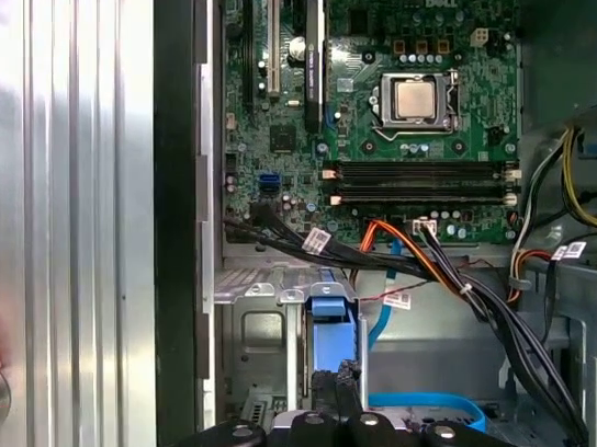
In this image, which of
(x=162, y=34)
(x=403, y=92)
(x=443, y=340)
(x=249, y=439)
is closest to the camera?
(x=249, y=439)

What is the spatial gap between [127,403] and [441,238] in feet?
1.012

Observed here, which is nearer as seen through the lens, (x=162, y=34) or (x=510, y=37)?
(x=162, y=34)

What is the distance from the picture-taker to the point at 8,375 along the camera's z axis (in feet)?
1.262

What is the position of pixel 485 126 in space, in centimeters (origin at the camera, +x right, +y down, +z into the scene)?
(15.6, -8.1, 35.7)

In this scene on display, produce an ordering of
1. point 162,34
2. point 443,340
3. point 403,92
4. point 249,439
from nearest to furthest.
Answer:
point 249,439 → point 162,34 → point 403,92 → point 443,340

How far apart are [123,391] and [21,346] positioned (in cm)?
9.8

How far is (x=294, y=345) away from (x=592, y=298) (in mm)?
189

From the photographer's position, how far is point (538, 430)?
33.4 cm

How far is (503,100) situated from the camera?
0.357 metres

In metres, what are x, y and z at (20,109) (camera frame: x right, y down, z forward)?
(-0.243, -0.100, 0.380)

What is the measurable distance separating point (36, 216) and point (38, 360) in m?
0.128

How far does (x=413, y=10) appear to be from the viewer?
0.356m

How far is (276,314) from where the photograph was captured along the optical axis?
37.6 centimetres

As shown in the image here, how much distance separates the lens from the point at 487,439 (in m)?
0.108

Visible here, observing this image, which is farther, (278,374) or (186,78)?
(278,374)

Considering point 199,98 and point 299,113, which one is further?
point 299,113

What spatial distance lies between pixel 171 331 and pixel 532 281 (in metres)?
0.265

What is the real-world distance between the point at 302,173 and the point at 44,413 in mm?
311

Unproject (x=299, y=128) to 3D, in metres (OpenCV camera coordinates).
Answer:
(0.001, -0.078, 0.358)

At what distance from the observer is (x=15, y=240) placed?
0.382m

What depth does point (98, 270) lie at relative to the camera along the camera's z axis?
1.255 ft

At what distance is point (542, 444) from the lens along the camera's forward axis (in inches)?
12.64
